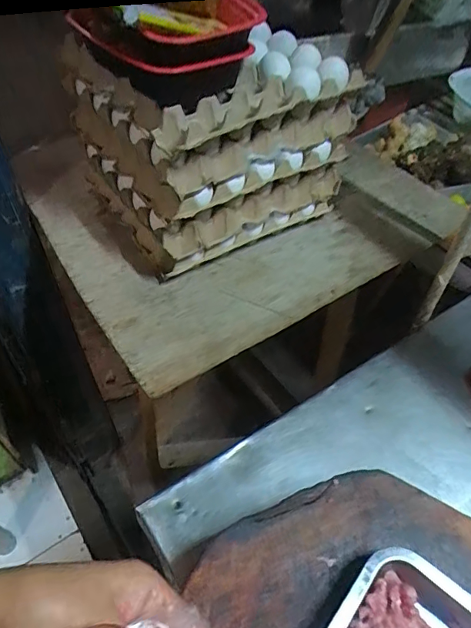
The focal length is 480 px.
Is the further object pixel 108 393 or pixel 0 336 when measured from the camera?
pixel 108 393

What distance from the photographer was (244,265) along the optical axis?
0.675m

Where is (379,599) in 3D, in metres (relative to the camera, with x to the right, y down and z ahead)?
(0.130, 0.259, 0.431)

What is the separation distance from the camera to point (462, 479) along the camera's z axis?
636 mm

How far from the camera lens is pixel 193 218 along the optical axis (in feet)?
1.969

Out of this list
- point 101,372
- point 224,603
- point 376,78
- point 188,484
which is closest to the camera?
point 224,603

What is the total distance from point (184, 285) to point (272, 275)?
12.5 cm

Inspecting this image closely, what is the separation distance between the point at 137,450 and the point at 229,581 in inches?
38.02

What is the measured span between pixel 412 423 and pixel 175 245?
1.389ft

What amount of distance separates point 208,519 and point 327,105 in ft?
1.784

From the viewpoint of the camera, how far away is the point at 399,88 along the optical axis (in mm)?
1153

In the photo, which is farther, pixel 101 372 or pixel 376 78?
pixel 101 372

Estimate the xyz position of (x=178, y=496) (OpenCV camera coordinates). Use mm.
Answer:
(-72, 232, 605)

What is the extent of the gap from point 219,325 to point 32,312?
1.454 ft

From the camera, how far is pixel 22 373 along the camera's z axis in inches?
38.68

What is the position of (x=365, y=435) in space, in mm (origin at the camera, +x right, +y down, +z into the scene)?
(185, 173, 674)

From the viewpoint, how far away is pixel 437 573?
1.465 feet

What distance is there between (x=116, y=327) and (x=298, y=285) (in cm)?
25.1

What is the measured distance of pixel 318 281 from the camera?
26.03 inches

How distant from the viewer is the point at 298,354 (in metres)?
1.506

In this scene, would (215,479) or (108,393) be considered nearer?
(215,479)

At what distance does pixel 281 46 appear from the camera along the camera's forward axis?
61.0 cm

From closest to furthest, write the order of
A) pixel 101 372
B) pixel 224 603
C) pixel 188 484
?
pixel 224 603, pixel 188 484, pixel 101 372
